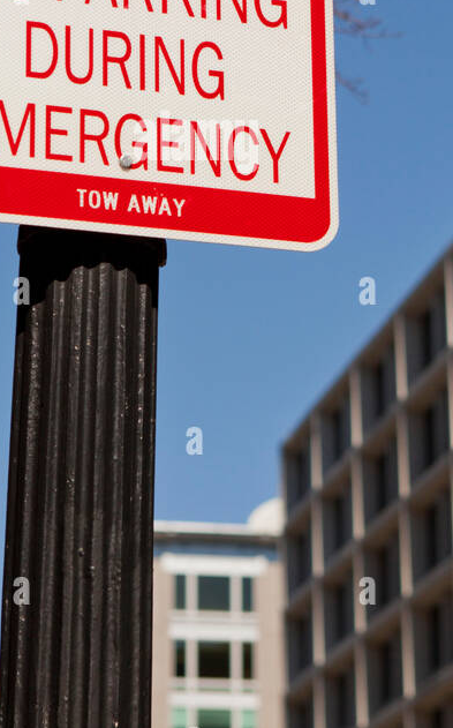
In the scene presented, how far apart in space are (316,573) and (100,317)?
2947 inches

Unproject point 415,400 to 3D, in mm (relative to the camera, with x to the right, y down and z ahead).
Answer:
(5973, 1156, 68264)

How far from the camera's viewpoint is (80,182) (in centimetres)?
346

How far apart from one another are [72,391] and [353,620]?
233ft

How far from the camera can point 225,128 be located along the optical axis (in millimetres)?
3559

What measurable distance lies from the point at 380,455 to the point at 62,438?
69863mm

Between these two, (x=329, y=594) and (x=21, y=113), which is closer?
(x=21, y=113)

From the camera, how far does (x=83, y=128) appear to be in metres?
3.46

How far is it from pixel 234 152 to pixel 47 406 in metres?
0.52

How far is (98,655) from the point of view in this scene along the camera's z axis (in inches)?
132

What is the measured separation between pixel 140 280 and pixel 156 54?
379 mm

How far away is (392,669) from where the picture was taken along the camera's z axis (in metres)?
70.1

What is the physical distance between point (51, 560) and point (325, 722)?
7372 centimetres

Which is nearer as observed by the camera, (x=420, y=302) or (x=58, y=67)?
(x=58, y=67)

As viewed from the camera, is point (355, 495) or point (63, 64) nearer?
point (63, 64)

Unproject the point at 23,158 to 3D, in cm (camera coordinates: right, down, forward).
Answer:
(-33, -33, 345)

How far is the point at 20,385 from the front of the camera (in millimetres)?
3503

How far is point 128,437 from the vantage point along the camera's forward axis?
138 inches

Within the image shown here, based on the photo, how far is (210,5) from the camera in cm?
359

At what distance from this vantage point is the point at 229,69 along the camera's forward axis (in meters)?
3.57

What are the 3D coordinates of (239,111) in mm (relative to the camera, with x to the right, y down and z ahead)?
(21, -422, 3580)
